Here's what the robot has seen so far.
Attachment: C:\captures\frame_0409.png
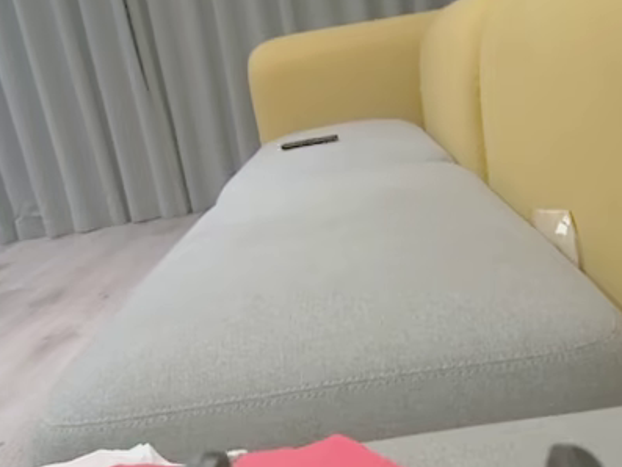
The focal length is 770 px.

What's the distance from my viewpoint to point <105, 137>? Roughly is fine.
13 feet.
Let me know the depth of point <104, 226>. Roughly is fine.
13 feet.
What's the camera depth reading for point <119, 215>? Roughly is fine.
13 feet.
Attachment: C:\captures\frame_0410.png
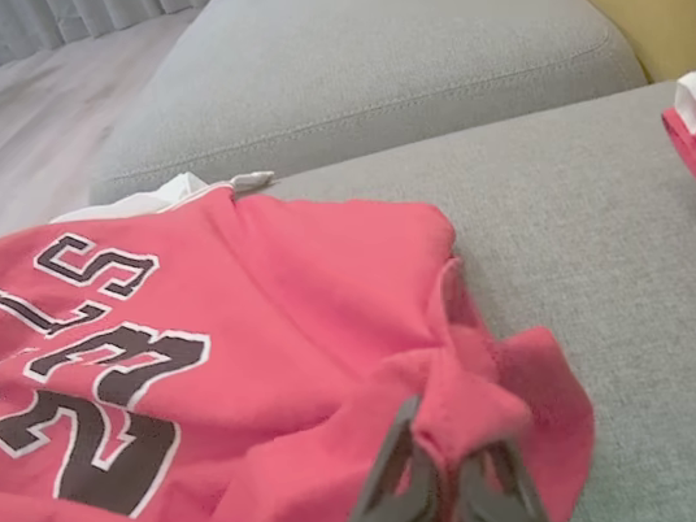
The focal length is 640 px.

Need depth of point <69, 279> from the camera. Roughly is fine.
1 foot.
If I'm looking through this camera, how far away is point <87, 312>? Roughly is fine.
1 foot.
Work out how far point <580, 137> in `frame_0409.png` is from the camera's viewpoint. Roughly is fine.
3 feet.
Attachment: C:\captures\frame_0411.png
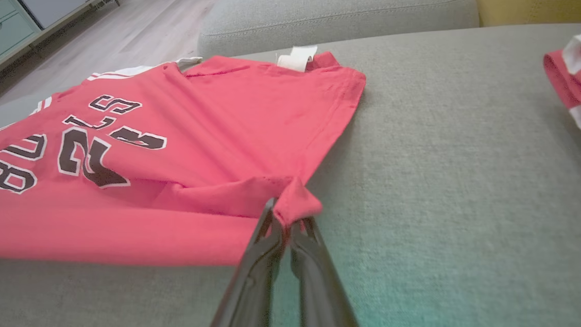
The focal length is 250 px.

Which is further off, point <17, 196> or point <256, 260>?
Point <17, 196>.
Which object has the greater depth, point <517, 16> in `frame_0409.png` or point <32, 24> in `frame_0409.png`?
Point <32, 24> in `frame_0409.png`.
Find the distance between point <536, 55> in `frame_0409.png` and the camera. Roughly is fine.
4 feet.
